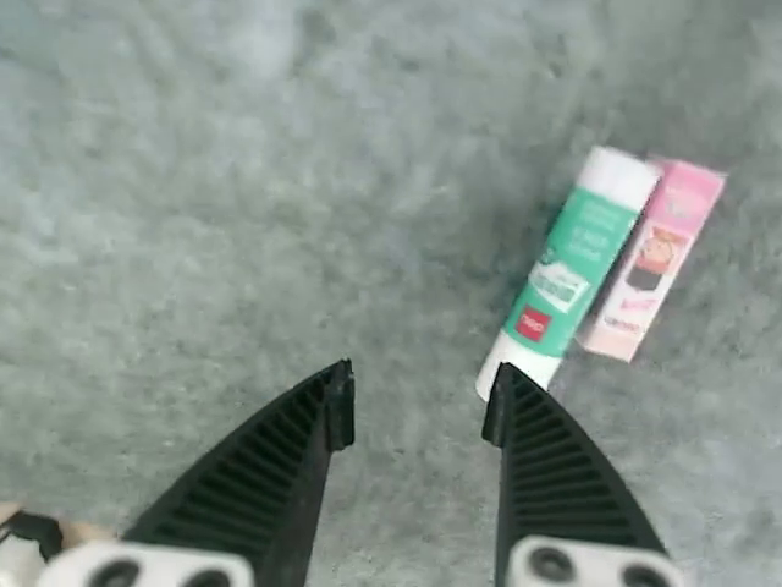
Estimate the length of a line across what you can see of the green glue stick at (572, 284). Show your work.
Real size ≈ 2.0 cm
Opposite edges: (534, 265), (594, 296)
Apparent size = √((594 − 534)² + (296 − 265)²) = 68 px
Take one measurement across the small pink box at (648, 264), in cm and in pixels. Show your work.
Real size ≈ 6.2 cm
Opposite edges: (609, 355), (692, 163)
Apparent size = √((692 − 609)² + (355 − 163)²) = 209 px
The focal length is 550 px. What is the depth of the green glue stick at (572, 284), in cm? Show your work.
Distance = focal length × real size / apparent size = 550 × 2.0 / 68 = 16.2 cm
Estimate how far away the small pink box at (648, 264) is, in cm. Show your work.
Distance = focal length × real size / apparent size = 550 × 6.2 / 209 = 16.3 cm
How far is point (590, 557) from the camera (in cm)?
7.3
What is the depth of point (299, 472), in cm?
9.8
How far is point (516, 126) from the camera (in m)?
0.166
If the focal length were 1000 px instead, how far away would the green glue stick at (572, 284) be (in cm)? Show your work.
Distance = focal length × real size / apparent size = 1000 × 2.0 / 68 = 29.4 cm
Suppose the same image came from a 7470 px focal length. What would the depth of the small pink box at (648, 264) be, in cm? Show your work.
Distance = focal length × real size / apparent size = 7470 × 6.2 / 209 = 221.6 cm
